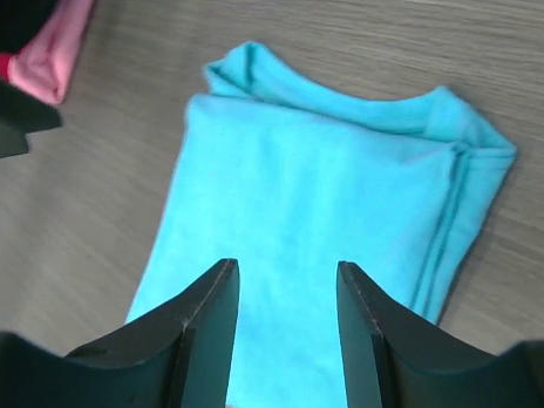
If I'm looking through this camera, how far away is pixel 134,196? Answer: 42.3 cm
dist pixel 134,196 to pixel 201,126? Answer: 11.7 cm
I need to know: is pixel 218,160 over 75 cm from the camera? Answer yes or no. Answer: no
